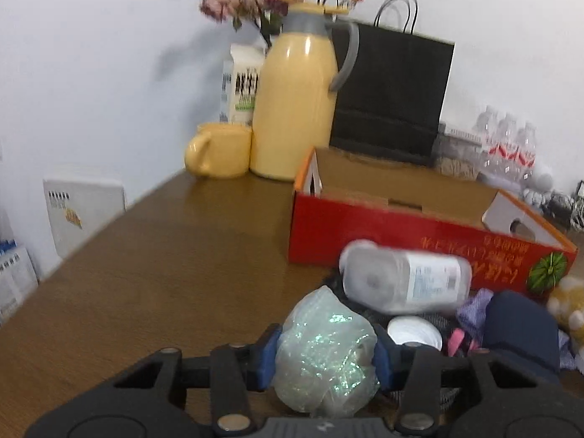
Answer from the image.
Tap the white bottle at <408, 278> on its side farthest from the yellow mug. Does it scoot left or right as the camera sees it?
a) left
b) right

a)

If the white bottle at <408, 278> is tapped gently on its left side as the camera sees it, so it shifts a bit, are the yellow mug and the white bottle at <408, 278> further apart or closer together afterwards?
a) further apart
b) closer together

a)

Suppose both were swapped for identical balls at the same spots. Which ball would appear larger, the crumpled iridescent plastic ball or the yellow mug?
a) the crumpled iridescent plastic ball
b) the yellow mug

a)

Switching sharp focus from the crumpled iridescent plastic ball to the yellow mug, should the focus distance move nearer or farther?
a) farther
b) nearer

a)

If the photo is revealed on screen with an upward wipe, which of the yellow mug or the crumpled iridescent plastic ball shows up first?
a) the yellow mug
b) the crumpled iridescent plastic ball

b)

